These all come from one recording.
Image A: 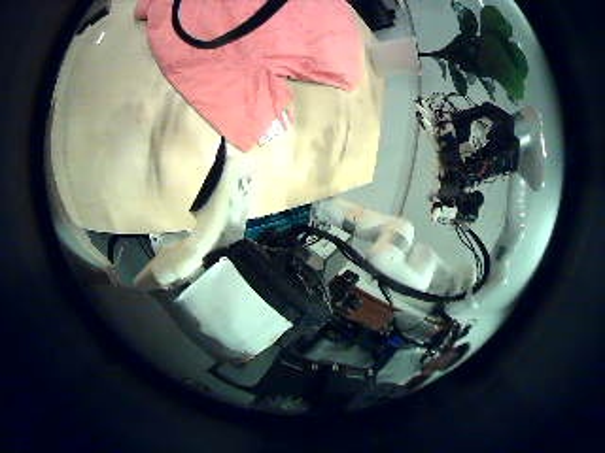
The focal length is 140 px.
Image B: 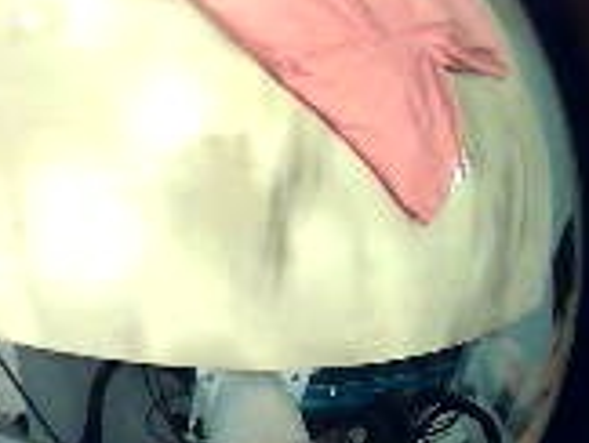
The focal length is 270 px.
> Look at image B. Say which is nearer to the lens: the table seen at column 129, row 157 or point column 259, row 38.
table seen at column 129, row 157
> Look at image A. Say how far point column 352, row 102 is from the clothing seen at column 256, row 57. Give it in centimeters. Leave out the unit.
35.8
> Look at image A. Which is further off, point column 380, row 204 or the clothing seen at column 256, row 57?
point column 380, row 204
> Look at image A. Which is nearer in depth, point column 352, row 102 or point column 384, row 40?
point column 352, row 102
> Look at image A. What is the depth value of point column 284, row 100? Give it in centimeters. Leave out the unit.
26.5
